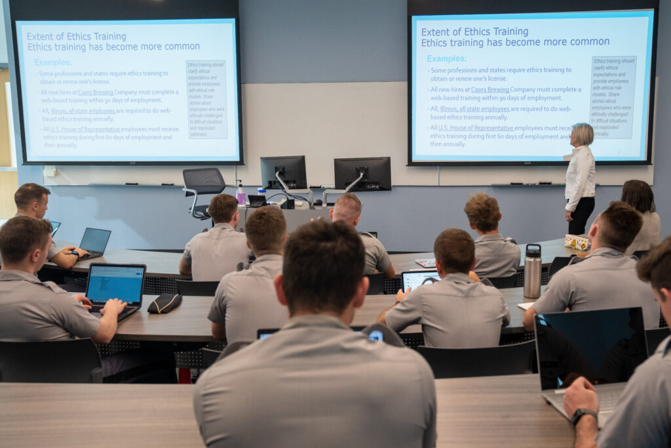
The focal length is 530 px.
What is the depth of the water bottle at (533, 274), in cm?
288.3
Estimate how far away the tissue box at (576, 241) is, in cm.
427.3
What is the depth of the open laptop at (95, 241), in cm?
421.5
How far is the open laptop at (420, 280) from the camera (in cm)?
288.3
